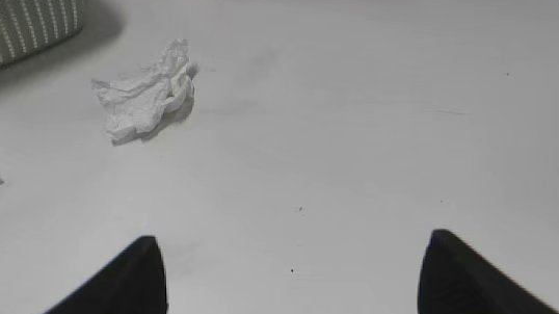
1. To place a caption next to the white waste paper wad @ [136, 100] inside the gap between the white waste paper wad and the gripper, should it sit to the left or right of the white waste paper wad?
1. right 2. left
1
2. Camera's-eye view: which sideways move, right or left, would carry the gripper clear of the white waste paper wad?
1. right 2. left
1
